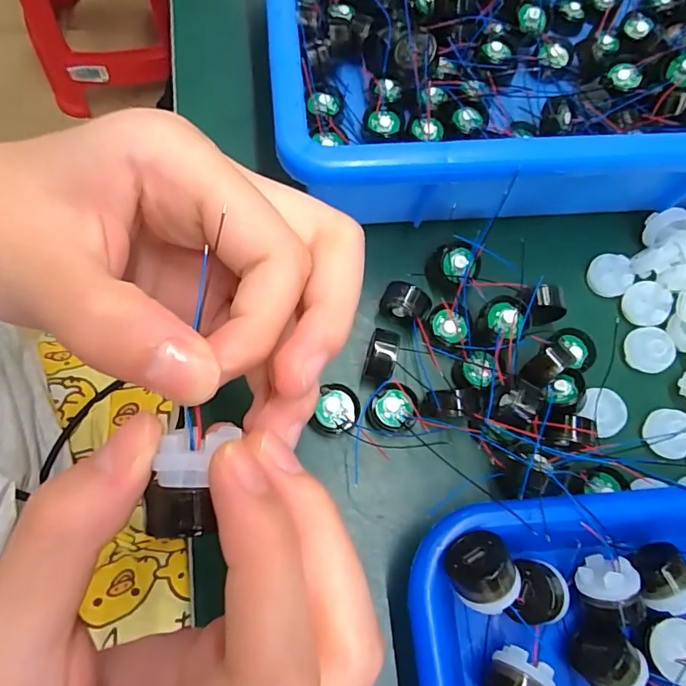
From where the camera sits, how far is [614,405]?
0.717ft

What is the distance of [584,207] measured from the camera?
25.5cm

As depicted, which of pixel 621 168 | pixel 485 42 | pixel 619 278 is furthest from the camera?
pixel 485 42

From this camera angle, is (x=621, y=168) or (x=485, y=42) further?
(x=485, y=42)

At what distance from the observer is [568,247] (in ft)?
0.836

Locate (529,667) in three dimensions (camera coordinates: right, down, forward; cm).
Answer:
(6.3, 11.0, 16.7)

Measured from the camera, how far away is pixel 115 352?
9.8 centimetres

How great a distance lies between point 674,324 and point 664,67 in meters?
0.133

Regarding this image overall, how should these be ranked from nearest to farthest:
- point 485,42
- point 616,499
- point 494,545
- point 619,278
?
1. point 494,545
2. point 616,499
3. point 619,278
4. point 485,42

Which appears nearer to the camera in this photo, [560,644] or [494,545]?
[494,545]

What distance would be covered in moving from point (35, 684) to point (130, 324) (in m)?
0.073

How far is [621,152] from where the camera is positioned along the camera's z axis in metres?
0.200

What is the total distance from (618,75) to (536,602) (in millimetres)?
258

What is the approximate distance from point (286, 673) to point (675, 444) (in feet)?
0.678

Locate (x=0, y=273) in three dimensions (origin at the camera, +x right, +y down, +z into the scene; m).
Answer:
(-0.074, -0.015, 0.110)

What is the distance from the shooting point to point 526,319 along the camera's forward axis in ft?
0.710

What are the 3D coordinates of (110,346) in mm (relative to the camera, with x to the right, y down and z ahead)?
(-45, 1, 97)

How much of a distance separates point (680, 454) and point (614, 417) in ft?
0.111

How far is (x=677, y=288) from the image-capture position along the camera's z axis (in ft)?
0.776

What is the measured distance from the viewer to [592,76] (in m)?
0.274

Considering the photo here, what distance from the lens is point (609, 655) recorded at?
17.1cm

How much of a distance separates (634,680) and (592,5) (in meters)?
0.342

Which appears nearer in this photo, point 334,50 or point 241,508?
point 241,508
